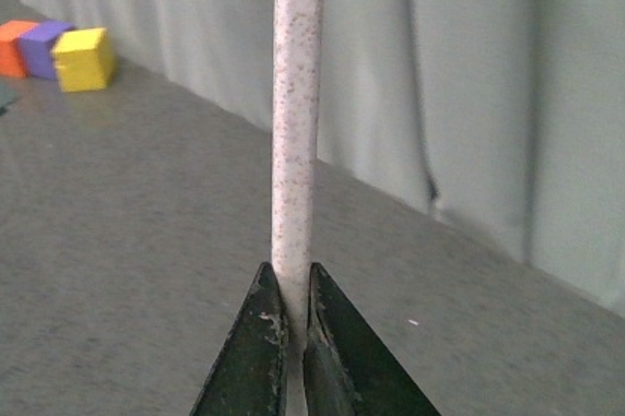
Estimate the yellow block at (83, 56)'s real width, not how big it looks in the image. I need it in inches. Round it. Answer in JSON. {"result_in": 3}
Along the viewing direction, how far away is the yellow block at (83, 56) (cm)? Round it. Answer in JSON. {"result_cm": 75}
